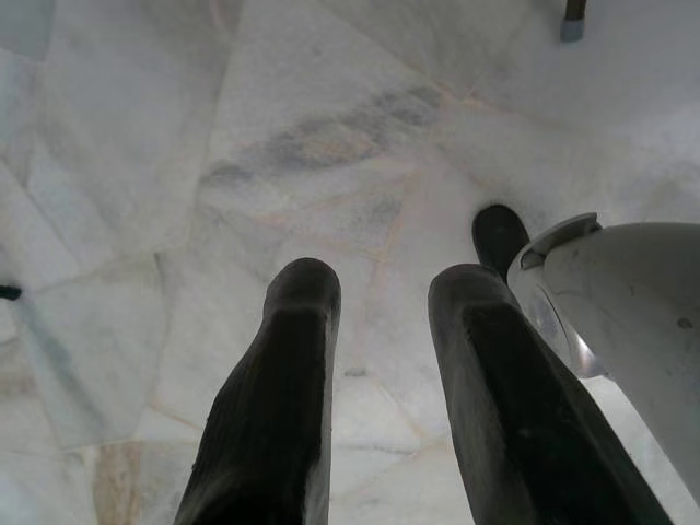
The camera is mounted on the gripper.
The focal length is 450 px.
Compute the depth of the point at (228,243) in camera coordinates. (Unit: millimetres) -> Approximately 663 mm
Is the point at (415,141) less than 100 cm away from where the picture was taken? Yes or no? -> Yes
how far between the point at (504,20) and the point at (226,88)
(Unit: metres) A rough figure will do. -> Approximately 0.38 m
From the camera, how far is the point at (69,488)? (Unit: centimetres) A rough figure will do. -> Approximately 81 cm
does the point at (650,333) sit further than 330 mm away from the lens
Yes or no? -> No
